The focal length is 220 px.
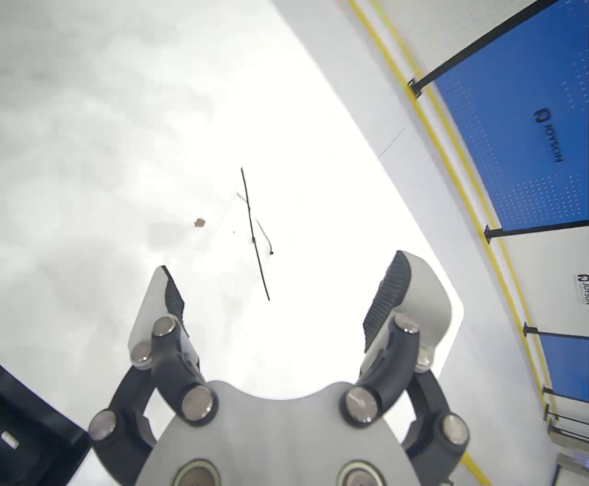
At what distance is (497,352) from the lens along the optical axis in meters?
2.071

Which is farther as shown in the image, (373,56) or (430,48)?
(373,56)

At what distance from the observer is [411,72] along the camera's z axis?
4.874 ft

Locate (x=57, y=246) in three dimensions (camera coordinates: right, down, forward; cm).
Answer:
(-23.2, 1.1, 21.9)

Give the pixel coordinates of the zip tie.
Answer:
[251,211]

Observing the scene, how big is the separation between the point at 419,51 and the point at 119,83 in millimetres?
1842

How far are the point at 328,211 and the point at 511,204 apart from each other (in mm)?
2198

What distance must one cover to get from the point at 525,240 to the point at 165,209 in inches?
114.42

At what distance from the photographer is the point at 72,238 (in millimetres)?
226

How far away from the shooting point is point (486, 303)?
207.3 cm

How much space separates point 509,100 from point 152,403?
6.563 ft

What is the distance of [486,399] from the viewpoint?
1.863 metres

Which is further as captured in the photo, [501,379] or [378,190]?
[501,379]

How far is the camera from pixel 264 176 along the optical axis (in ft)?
1.112

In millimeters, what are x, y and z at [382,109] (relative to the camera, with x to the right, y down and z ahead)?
(686, -882, 1532)

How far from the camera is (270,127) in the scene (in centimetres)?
35.6

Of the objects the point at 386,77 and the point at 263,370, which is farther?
the point at 386,77

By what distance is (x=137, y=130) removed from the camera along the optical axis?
26.7cm
